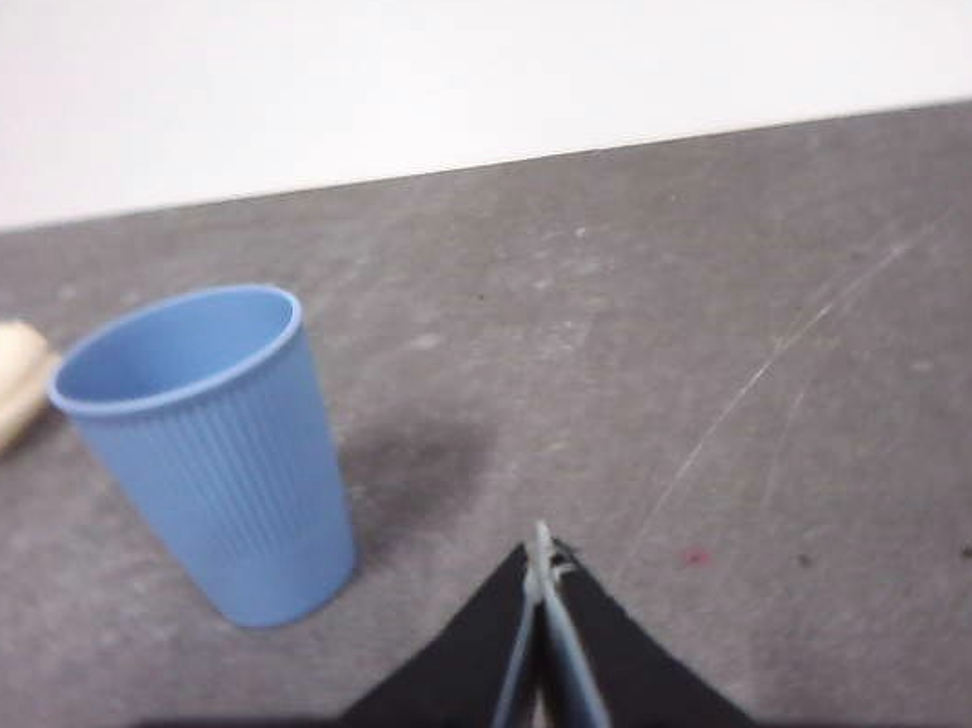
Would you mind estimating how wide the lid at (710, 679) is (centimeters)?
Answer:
Not in the image.
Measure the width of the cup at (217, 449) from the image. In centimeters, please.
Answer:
7.2
